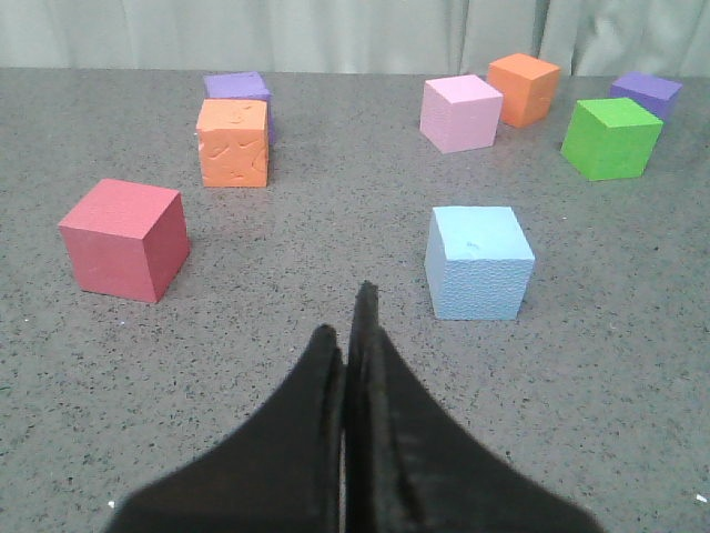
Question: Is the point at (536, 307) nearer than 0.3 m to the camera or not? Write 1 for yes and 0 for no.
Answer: 0

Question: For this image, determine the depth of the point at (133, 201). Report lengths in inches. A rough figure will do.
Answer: It's about 15 in away.

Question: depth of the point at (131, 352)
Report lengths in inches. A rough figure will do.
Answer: Looks like 14 in.

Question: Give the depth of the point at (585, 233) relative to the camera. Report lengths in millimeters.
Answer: I'd estimate 485 mm.

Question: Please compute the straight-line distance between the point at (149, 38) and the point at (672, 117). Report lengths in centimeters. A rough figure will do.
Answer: 67 cm

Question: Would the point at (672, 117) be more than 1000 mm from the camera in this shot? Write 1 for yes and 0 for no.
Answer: 0

